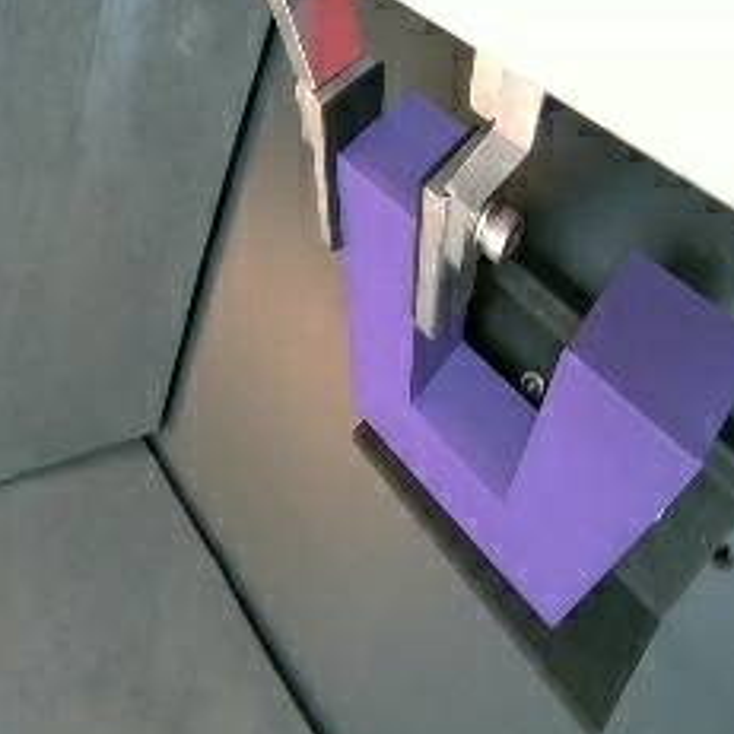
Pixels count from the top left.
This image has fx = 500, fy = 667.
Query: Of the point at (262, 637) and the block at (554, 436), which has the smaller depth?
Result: Closer: the block at (554, 436)
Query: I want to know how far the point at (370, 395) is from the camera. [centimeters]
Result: 19.6 cm or so.
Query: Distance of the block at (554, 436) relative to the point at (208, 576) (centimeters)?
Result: Looks like 27.0 cm.
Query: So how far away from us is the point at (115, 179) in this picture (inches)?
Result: Approximately 11.3 in.
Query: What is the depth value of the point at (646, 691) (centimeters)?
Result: Depth: 18.9 cm.
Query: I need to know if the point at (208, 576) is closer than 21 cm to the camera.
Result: No.
